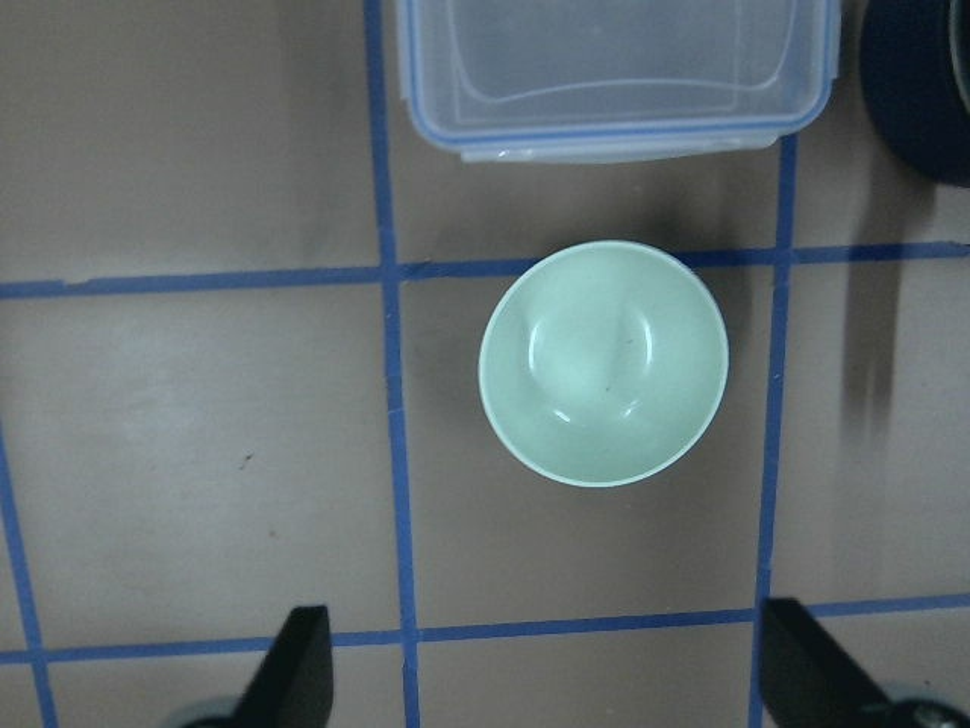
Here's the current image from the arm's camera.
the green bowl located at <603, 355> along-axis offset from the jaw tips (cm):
28
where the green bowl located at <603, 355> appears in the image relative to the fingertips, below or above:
above
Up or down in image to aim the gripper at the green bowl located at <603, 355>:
up
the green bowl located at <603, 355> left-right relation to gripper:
right
